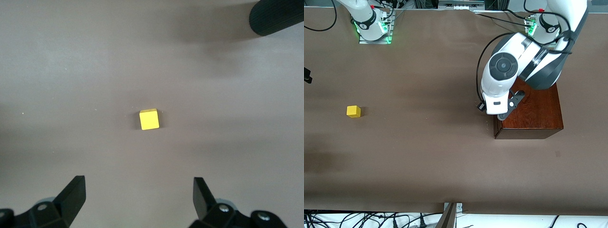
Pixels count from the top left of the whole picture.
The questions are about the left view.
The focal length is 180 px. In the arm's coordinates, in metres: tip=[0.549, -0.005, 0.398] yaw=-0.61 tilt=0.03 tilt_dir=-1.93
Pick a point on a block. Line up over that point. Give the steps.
Block: pixel (148, 119)
Going straight down, the gripper lands at: (147, 118)
Error right in the picture ≈ 0.005 m
Error up in the picture ≈ -0.003 m
Picture right, in the arm's axes = (cos(yaw), sin(yaw)) = (cos(-0.61), sin(-0.61)) = (0.820, -0.573)
Picture up, in the arm's axes = (-sin(yaw), cos(yaw)) = (0.573, 0.820)
Move = error right * picture right + error up * picture up = 0.005 * (0.820, -0.573) + (-0.003) * (0.573, 0.820) = (0.002, -0.005) m
New position = tip + move = (0.549, -0.005) + (0.002, -0.005) = (0.551, -0.010) m
Distance to move = sqrt(0.002^2 + (-0.005)^2) = 0.005 m
Lined up to begin with (within 0.02 m)? 0.005 < 0.02, so yes
